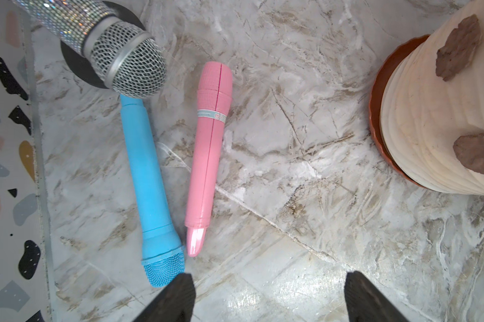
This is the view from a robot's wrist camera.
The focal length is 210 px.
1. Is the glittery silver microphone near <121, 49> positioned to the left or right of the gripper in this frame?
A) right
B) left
B
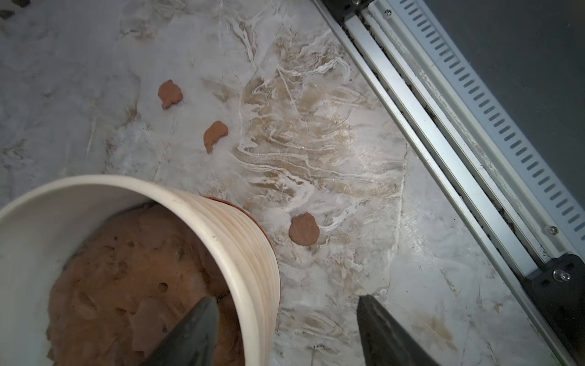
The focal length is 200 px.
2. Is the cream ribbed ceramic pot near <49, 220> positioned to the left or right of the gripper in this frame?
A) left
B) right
A
